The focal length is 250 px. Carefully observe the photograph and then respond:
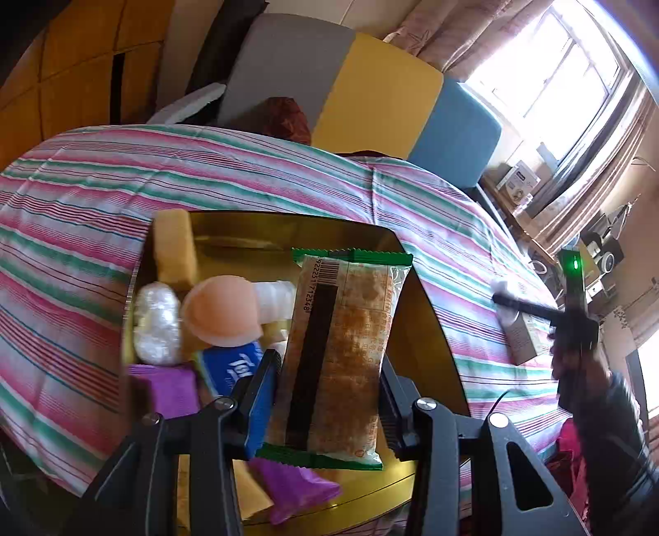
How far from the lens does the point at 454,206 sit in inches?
19.55

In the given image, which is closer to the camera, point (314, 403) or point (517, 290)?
point (314, 403)

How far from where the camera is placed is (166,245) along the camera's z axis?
0.572 ft

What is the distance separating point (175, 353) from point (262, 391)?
12.7 cm

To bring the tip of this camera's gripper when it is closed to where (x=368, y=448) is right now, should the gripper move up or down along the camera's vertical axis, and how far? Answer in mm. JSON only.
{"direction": "down", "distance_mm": 28}

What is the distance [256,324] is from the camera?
19.2cm

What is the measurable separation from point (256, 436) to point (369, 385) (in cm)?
4.7

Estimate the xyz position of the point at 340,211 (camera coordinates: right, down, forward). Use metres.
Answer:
(0.025, -0.116, 0.369)

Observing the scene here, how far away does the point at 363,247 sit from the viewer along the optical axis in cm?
31.5

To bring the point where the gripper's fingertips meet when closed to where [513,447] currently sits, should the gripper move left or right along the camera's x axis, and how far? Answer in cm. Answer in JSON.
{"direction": "right", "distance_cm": 5.8}

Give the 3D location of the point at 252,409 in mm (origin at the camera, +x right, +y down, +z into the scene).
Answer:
(-23, 39, 72)

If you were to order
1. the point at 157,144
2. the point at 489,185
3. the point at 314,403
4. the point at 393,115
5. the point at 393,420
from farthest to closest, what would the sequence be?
the point at 489,185 > the point at 393,115 > the point at 157,144 > the point at 314,403 > the point at 393,420

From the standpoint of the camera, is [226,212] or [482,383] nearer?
[226,212]

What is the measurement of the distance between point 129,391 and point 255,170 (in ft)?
1.144

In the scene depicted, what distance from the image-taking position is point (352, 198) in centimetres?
40.7

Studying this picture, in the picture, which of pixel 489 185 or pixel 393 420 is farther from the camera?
pixel 489 185

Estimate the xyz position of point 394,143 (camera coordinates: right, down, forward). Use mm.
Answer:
(273, -557, 833)

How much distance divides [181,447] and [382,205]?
0.451 metres

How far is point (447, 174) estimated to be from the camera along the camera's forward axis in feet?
2.983

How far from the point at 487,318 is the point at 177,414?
467 mm

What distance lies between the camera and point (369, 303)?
0.349ft

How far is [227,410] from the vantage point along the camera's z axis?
6.9 centimetres

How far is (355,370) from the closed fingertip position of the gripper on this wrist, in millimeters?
37

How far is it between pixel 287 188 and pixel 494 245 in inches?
21.23

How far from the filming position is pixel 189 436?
0.201ft

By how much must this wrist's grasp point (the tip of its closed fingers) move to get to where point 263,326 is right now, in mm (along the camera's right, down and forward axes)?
(-50, -2, 78)

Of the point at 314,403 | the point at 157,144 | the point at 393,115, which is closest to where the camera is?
the point at 314,403
